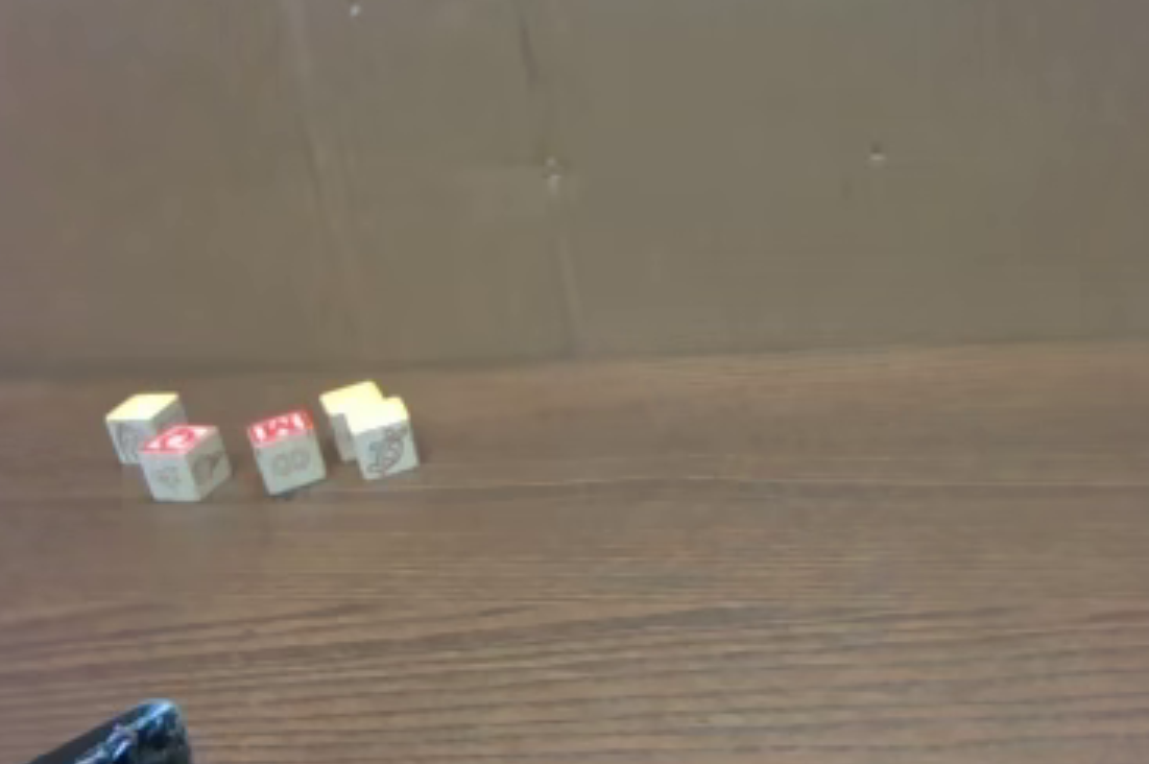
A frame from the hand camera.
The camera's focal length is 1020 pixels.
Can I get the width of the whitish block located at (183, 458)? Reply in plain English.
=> The real width of the whitish block located at (183, 458) is roughly 0.042 m.
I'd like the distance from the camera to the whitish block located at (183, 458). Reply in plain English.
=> The whitish block located at (183, 458) is at a depth of 0.525 m.
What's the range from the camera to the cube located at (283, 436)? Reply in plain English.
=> The estimated depth of the cube located at (283, 436) from the camera is 0.523 m.
